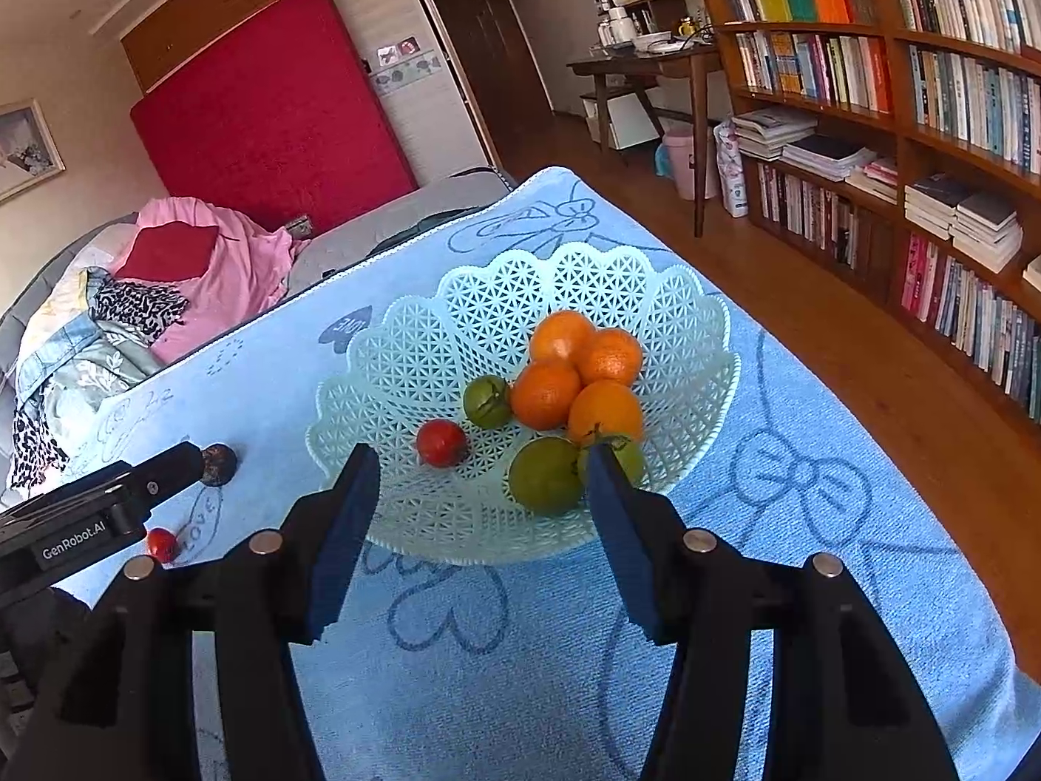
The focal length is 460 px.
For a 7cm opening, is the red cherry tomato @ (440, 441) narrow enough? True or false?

True.

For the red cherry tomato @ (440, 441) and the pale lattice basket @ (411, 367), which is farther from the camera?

pale lattice basket

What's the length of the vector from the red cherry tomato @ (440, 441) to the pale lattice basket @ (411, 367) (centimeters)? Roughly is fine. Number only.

7

